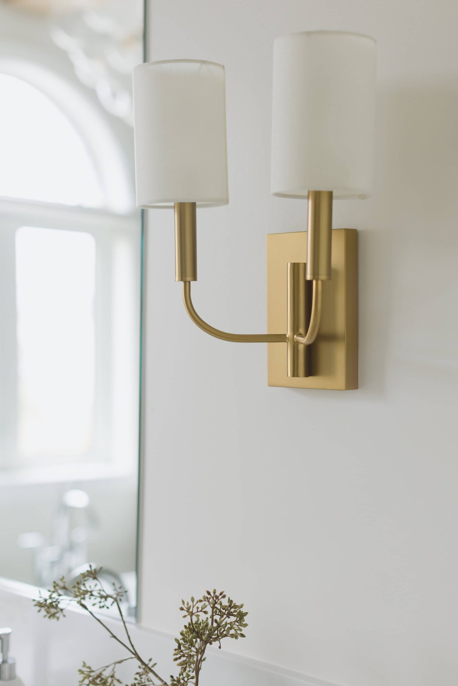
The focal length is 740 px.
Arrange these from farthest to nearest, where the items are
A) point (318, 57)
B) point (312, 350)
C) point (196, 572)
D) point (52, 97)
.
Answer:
point (52, 97) → point (196, 572) → point (312, 350) → point (318, 57)

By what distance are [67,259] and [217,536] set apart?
0.46 meters

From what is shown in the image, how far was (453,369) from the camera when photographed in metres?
0.71

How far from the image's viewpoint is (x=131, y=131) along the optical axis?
1010mm

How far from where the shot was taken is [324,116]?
2.14 ft

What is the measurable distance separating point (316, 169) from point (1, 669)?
2.54 ft

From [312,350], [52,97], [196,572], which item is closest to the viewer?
[312,350]

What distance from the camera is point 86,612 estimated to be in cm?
103

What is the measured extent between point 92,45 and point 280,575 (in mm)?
759

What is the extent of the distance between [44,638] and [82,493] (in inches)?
8.4

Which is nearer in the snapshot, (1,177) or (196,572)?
(196,572)

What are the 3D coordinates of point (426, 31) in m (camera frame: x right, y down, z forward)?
(0.19, -0.30, 0.72)

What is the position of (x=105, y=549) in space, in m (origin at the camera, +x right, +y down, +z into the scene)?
(-0.18, 0.29, 1.06)

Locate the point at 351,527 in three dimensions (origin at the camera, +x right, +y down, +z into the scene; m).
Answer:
(0.13, 0.20, 0.79)

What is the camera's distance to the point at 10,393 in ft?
3.97

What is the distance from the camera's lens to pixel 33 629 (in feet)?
3.62

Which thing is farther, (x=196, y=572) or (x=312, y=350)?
(x=196, y=572)

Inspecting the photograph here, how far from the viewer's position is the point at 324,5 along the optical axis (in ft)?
2.61

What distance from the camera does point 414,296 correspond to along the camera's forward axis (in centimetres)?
74

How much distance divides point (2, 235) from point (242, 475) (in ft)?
2.00

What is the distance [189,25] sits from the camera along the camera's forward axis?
92cm

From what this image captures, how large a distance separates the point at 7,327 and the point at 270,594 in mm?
627

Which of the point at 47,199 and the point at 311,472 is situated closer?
the point at 311,472
